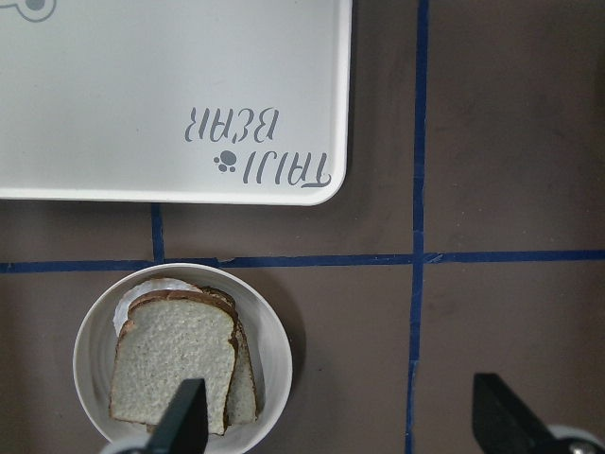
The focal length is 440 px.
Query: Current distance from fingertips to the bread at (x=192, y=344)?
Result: around 25.6 centimeters
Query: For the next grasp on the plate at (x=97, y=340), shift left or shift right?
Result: left
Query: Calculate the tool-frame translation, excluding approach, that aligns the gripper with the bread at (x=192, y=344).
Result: left 11.2 centimeters and down 6.6 centimeters
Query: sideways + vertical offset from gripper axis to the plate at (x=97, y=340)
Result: left 21.2 centimeters and down 7.4 centimeters
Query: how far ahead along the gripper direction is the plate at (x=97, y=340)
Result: around 25.6 centimeters
